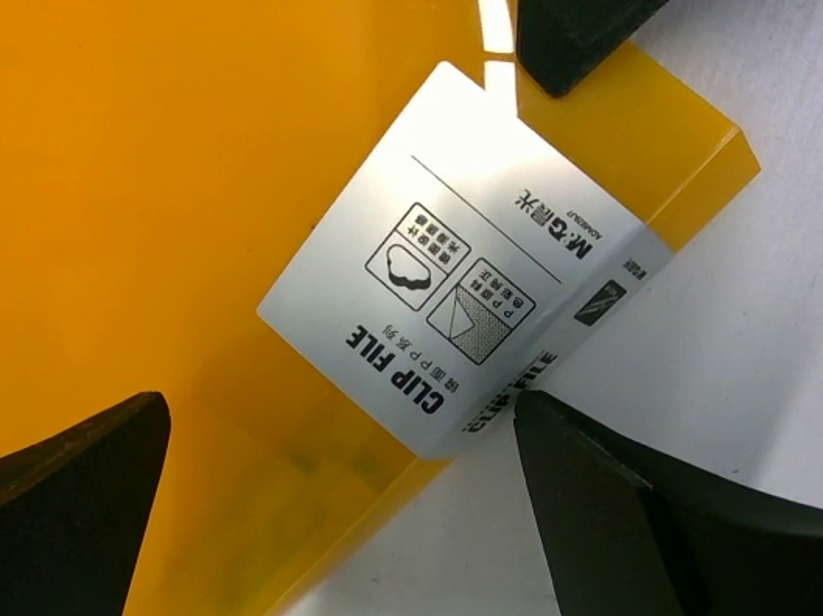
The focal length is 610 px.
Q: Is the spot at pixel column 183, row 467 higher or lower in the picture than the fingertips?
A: lower
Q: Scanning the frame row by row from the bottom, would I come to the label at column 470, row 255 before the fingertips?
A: no
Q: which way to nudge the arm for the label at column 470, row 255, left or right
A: right
